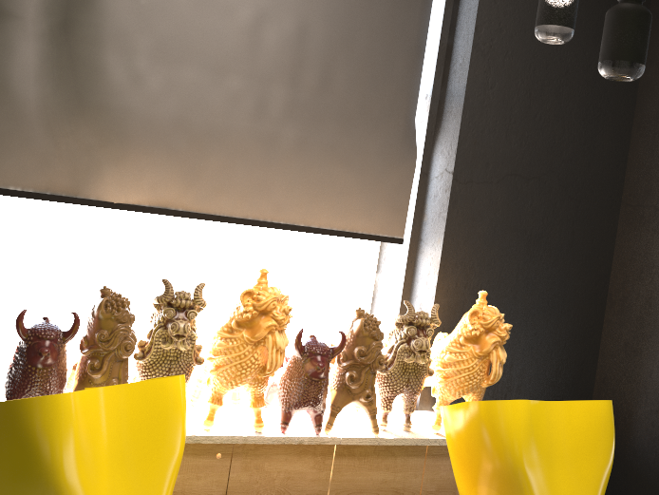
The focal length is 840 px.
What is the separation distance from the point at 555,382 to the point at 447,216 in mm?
1142

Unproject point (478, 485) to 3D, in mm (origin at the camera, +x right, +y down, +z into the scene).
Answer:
(529, 849, 3140)

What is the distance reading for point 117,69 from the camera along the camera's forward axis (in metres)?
3.51

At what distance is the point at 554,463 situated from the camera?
3.19 m

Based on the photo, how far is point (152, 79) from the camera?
3599 millimetres

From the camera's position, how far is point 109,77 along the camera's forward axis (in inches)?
138

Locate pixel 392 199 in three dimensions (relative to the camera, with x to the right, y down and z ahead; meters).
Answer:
(0.32, -0.25, 4.25)

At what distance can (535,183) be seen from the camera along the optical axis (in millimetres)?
4367

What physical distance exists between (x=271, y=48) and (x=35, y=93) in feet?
3.59

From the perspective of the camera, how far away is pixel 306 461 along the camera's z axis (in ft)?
11.5

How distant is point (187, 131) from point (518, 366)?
2.10 m

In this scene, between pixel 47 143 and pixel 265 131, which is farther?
pixel 265 131

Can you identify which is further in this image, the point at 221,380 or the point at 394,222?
the point at 394,222

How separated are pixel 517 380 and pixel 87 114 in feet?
8.35

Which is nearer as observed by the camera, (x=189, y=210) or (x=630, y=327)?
(x=189, y=210)

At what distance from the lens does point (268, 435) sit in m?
3.38

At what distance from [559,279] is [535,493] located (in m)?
1.68

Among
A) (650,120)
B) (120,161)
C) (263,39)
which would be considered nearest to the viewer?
(120,161)

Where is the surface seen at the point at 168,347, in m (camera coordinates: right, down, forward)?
(-0.60, 0.37, 3.13)

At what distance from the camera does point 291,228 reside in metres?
4.02

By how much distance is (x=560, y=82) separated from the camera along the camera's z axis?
14.3 ft

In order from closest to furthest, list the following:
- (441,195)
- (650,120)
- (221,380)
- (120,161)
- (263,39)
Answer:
(221,380), (120,161), (263,39), (441,195), (650,120)

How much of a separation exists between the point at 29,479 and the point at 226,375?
1.15 meters
